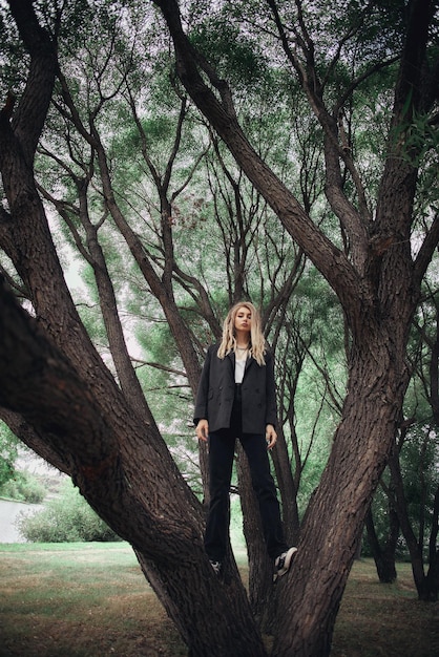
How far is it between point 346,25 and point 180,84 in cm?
254

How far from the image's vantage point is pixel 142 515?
119 inches

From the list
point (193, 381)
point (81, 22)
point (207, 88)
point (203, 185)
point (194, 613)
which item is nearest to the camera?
point (194, 613)

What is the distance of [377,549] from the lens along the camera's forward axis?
9852 millimetres

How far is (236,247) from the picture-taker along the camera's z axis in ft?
25.8

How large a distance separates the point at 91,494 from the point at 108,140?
745 centimetres

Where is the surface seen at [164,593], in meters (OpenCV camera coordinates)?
(-0.41, 1.98, 3.82)

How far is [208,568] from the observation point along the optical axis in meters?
3.52

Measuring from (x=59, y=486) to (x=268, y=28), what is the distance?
20645 mm

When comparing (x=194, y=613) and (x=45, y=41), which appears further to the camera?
(x=45, y=41)

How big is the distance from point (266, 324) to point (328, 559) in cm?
508

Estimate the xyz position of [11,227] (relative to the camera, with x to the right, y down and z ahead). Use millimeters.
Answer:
(-1429, -695, 3502)

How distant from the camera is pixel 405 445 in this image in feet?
41.5

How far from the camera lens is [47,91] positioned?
4.31 metres

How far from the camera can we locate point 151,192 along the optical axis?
965 cm

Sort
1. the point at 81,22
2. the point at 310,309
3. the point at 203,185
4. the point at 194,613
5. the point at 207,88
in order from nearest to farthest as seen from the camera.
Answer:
1. the point at 194,613
2. the point at 207,88
3. the point at 81,22
4. the point at 203,185
5. the point at 310,309

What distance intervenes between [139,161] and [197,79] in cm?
511

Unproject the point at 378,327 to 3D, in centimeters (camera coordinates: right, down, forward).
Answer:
(123, 0, 395)

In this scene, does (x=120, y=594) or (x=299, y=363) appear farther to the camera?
(x=299, y=363)

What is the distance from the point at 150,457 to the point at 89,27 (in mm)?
6266

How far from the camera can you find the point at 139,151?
887 centimetres

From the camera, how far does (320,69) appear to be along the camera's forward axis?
24.0 feet
